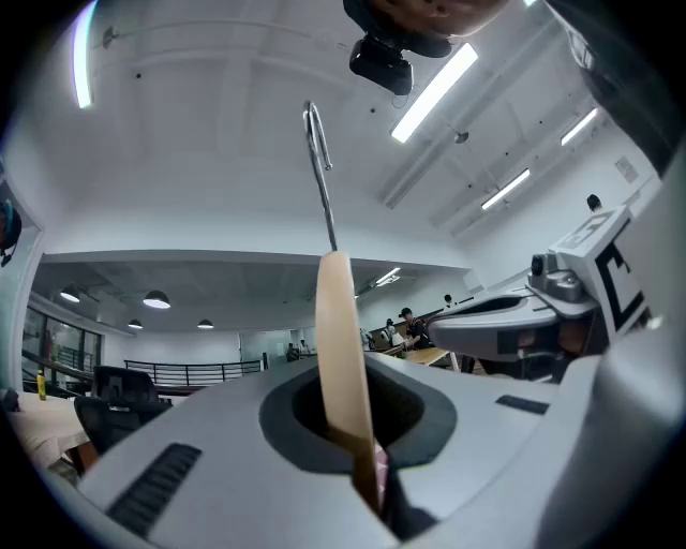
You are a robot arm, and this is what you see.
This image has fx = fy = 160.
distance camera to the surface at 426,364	1.71 m.
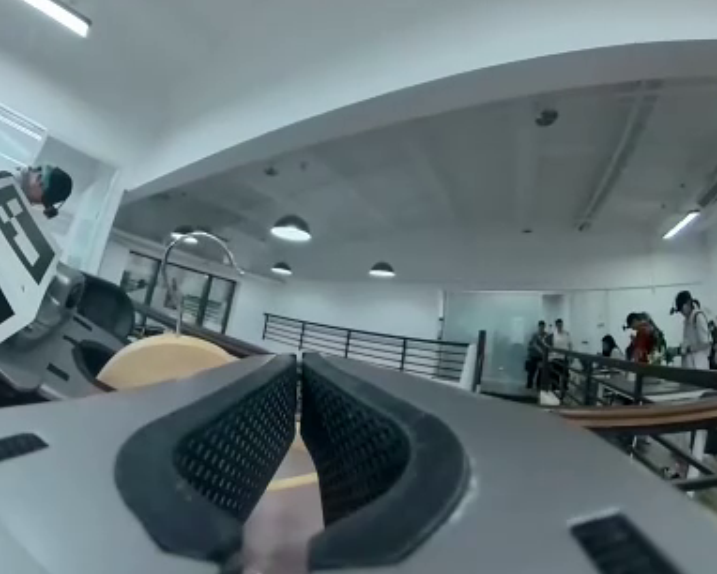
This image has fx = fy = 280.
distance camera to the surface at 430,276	6.21 m.
